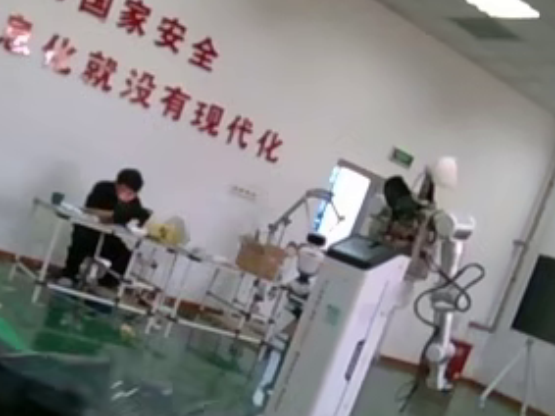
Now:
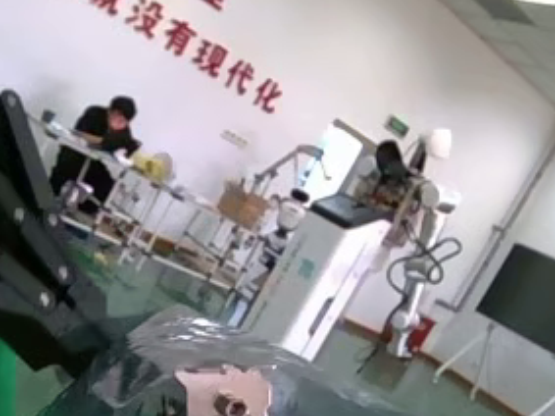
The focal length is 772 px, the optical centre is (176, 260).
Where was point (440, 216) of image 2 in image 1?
[458, 243]
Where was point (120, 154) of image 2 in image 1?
[133, 224]
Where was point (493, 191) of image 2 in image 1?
[508, 207]
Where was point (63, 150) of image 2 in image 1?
[76, 228]
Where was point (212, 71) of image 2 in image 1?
[212, 130]
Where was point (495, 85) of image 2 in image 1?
[492, 103]
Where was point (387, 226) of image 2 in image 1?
[406, 261]
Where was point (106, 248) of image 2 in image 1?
[132, 319]
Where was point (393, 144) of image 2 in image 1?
[399, 179]
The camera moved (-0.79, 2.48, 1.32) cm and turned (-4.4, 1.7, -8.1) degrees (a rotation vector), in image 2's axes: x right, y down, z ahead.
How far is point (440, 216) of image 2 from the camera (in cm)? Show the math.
Match in image 1: (458, 243)
Lens distortion: small
Corrected for the turn = (458, 243) rotated by (4.4, -1.7, 8.1) degrees = (437, 222)
Shift in y = 222 − 216 = 6 px, too small to triangulate
Estimated depth ≈ 313.0 cm
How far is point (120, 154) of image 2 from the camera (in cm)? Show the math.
Match in image 1: (133, 224)
Lens distortion: small
Corrected for the turn = (133, 224) rotated by (4.4, -1.7, 8.1) degrees = (119, 157)
Shift in y = 157 − 154 = 3 px, too small to triangulate
Estimated depth ≈ 612.0 cm
